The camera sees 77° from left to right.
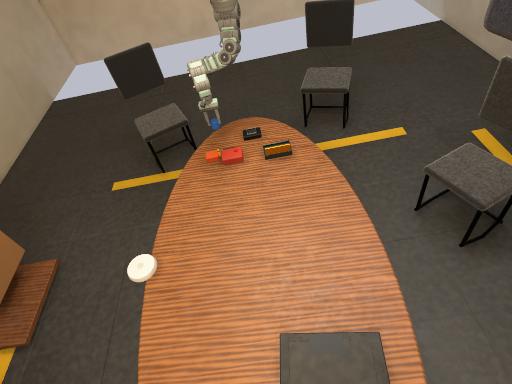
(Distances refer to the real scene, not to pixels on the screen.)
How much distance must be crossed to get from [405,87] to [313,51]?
1.58m

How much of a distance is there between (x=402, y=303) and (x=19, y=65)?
544.1cm

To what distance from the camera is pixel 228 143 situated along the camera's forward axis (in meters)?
2.30

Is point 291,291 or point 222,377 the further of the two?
point 291,291

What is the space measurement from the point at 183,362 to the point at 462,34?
5135 millimetres

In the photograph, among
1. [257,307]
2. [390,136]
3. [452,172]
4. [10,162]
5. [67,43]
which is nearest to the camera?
[257,307]

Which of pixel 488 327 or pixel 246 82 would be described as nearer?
pixel 488 327

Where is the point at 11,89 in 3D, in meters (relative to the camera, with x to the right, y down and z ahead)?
(-3.203, -1.343, 4.232)

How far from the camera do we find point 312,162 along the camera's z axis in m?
2.02

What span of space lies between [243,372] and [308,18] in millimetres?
2960

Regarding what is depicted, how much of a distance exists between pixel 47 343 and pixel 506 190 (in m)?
3.25

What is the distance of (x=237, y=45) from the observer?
1958 millimetres

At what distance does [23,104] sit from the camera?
14.431 ft

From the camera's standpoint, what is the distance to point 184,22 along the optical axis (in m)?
5.58

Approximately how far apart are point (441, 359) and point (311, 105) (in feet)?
8.88

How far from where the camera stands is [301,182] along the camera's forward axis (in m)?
1.92

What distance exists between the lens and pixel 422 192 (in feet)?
7.80

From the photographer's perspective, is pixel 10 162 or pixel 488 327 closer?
pixel 488 327

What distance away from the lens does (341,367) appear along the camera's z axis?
4.003 feet

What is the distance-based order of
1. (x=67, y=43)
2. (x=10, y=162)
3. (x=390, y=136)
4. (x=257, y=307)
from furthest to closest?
(x=67, y=43) > (x=10, y=162) > (x=390, y=136) > (x=257, y=307)

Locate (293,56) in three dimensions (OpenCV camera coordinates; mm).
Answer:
(549, -1985, 4732)

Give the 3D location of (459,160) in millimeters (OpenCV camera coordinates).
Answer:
(1384, -214, 2197)

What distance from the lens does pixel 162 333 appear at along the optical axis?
1.44 metres
